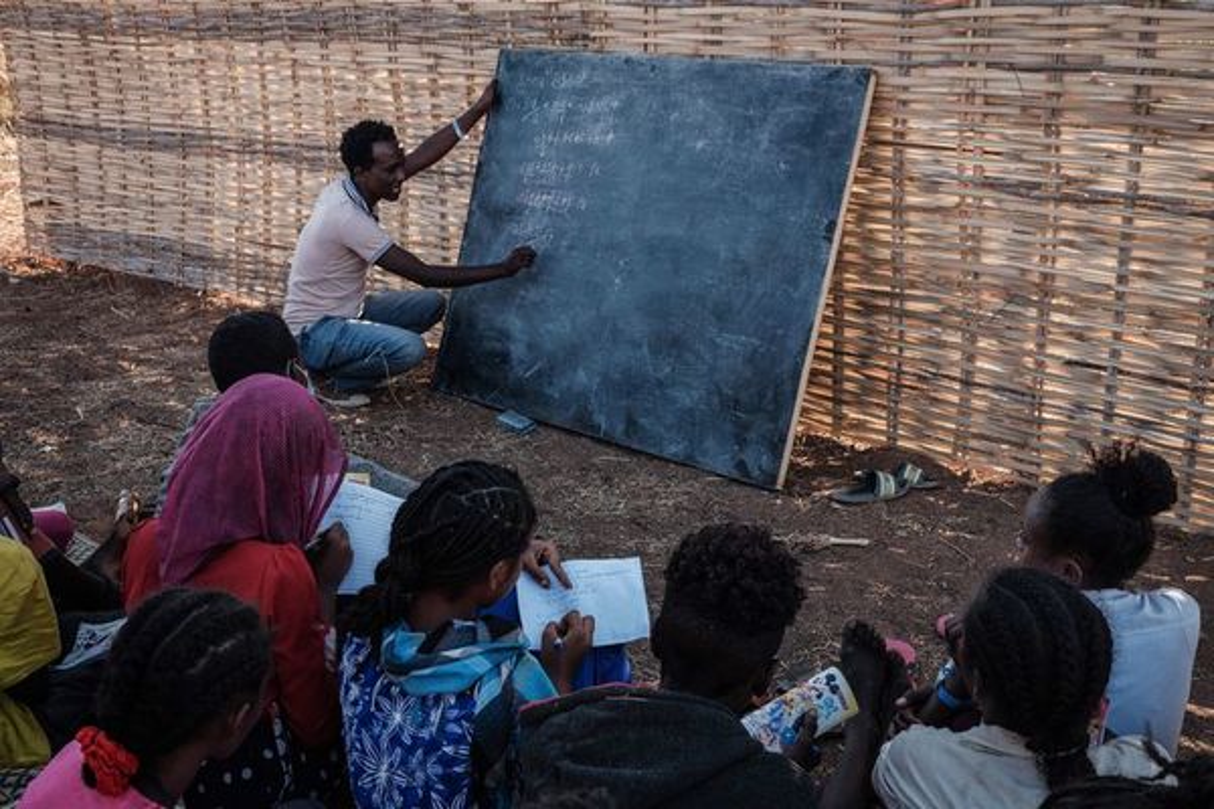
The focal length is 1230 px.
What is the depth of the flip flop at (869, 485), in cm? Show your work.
Edges: (828, 497), (908, 485)
Real span ≈ 34.1 cm
Span in the image = √((908 − 828)² + (497 − 485)²) = 81 px
Depth = focal length × real span / span in the image = 1230 × 34.1 / 81 = 517.8 cm
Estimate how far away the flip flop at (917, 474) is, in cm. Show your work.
Edges: (898, 466), (937, 488)
Real span ≈ 19.1 cm
Span in the image = √((937 − 898)² + (488 − 466)²) = 45 px
Depth = focal length × real span / span in the image = 1230 × 19.1 / 45 = 522.1 cm
